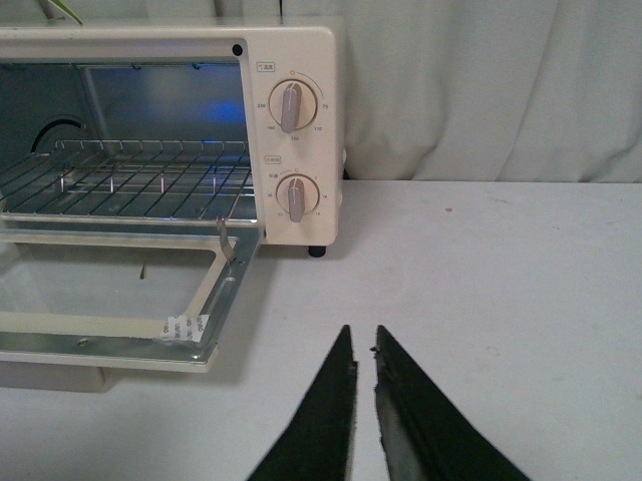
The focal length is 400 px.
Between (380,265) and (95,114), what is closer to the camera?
(380,265)

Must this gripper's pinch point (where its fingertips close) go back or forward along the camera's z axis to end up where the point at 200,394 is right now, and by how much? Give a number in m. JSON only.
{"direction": "forward", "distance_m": 0.163}

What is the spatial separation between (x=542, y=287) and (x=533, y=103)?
0.249 m

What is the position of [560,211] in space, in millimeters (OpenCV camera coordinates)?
(297, -42, 492)

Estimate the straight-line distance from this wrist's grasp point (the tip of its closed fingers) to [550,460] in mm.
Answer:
205

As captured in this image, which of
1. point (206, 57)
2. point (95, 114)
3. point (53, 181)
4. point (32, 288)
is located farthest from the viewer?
point (95, 114)

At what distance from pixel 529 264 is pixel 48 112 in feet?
1.789

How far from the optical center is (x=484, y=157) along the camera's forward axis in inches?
20.95

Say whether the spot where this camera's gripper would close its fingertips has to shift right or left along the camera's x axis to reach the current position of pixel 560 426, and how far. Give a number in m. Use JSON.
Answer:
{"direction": "right", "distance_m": 0.141}

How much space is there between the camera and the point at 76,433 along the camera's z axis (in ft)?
0.787

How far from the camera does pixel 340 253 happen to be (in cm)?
41.2

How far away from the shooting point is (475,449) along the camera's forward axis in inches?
2.42

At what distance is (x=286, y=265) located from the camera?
392 millimetres

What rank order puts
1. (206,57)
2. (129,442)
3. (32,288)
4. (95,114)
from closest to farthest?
1. (129,442)
2. (206,57)
3. (32,288)
4. (95,114)

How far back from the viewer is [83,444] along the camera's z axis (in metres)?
0.234

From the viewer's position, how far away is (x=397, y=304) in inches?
13.58

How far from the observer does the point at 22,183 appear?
409 mm

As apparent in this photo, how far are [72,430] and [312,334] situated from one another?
168mm

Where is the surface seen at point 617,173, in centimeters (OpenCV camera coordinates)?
(40.7, -9.8, 54.3)

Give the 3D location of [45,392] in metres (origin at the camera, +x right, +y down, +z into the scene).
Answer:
(-0.184, 0.099, 0.265)

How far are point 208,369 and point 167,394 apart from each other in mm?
55

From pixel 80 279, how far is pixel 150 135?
233mm

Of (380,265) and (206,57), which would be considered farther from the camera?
(380,265)

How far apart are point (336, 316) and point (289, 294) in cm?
4.9

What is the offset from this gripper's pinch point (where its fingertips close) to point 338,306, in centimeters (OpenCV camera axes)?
(0.7, 2.9, 24.1)

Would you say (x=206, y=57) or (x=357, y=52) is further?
(x=357, y=52)

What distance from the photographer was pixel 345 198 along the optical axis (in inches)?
20.53
